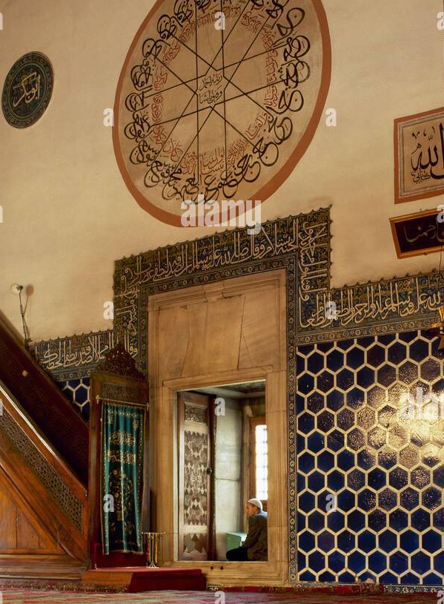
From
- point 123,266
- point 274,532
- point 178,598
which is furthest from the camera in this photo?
point 123,266

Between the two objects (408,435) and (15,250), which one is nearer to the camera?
(408,435)

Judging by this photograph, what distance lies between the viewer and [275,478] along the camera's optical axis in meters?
6.64

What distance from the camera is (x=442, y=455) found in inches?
229

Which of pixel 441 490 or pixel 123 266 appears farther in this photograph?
pixel 123 266

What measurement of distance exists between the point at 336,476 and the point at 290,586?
734 millimetres

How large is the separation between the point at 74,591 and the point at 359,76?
359 centimetres

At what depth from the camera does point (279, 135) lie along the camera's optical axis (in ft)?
23.0

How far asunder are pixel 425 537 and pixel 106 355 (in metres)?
2.57

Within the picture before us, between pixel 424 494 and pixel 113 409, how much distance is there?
224 centimetres

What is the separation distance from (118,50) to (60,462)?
323 centimetres

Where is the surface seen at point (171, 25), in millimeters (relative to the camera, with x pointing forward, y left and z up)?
(7805, 375, 2055)

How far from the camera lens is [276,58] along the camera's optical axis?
712 cm

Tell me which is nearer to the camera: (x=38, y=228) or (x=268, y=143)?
(x=268, y=143)

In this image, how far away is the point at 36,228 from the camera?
27.9ft

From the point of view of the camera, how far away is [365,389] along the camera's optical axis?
6.23 m

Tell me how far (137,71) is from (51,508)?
3278 millimetres

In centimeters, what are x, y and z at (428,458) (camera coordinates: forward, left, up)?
(589, -113, -86)

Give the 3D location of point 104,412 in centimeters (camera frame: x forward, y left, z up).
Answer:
(704, 77, -73)

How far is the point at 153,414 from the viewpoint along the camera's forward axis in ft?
24.4

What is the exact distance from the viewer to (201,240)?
24.0 feet

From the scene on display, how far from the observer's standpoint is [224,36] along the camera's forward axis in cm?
747

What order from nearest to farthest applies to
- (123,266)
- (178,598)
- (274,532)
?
(178,598), (274,532), (123,266)
